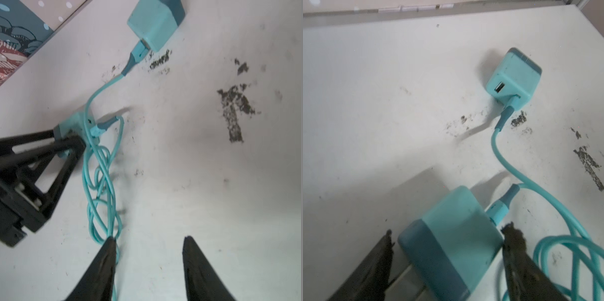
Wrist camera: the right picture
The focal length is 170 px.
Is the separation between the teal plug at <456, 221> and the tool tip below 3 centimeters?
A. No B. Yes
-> B. Yes
